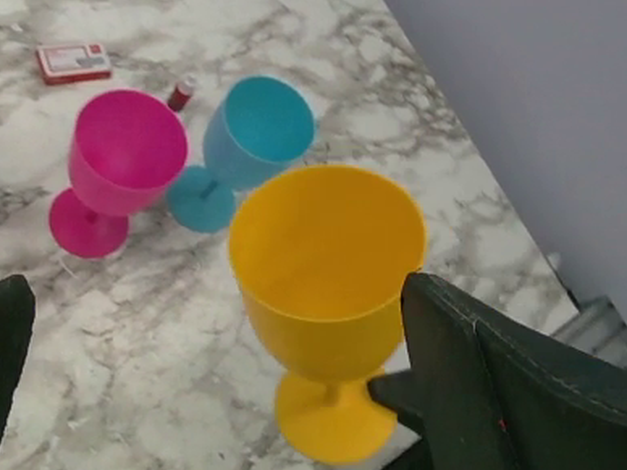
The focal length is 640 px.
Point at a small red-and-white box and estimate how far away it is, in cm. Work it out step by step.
Pixel: (65, 63)
Edges: (40, 65), (109, 60)
Size in pixels = sqrt((109 - 40)^2 + (65 - 60)^2) = 69 px
Real size: about 7.0 cm
Distance from the camera = focal length * real size / size in pixels = 640 * 7.0 / 69 = 64.9 cm
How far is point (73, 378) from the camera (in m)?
0.54
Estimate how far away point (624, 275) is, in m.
0.81
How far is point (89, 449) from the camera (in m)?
0.52
